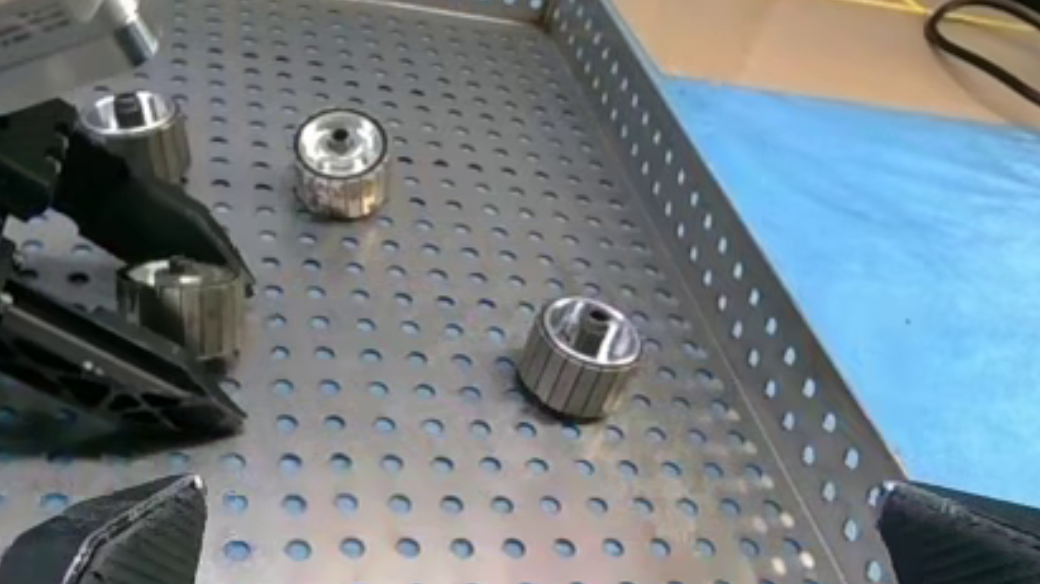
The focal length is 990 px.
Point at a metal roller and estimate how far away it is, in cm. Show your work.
Pixel: (580, 352)
Opposite edges: (552, 407), (604, 303)
Span in pixels = √((604 − 552)² + (407 − 303)²) = 116 px
True span ≈ 3.6 cm
Depth = focal length × true span ÷ span in pixels = 990 × 3.6 ÷ 116 = 30.7 cm
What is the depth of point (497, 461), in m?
0.289
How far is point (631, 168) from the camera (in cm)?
42.2
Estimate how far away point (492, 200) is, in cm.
39.0
